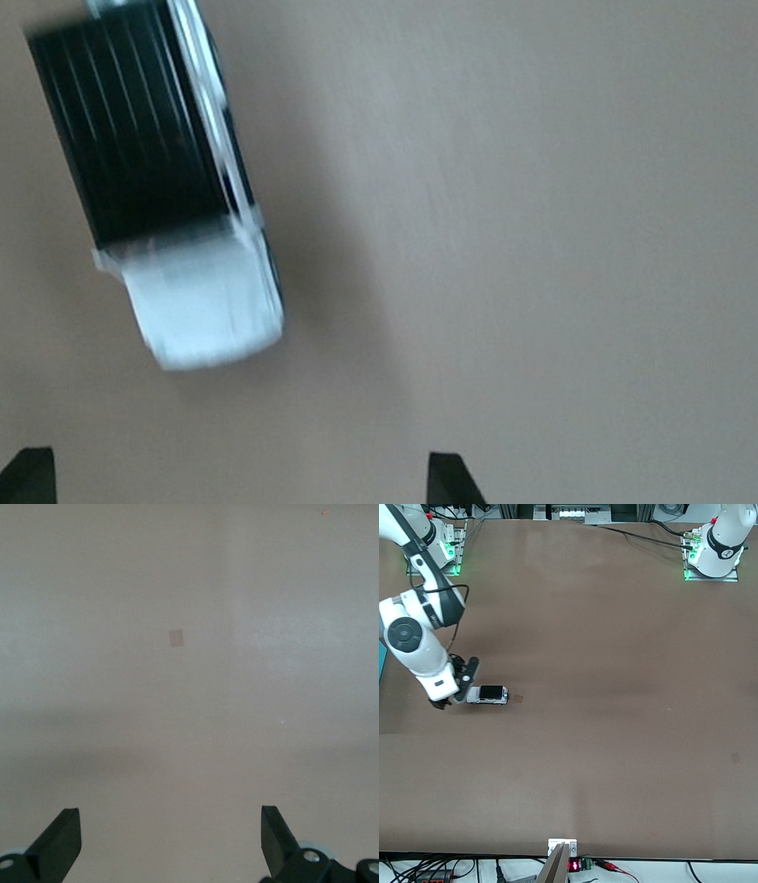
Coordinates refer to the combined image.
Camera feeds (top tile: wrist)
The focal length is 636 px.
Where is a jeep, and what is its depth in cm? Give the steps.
Pixel: (163, 177)
Opposite edges: (77, 192), (236, 143)
Size in the image = √((236 - 77)² + (192 - 143)²) = 166 px
Actual size ≈ 4.9 cm
Distance from the camera = focal length · actual size / size in the image = 636 · 4.9 / 166 = 18.8 cm
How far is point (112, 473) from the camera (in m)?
0.263
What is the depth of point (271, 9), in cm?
22.8
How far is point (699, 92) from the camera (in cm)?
23.2
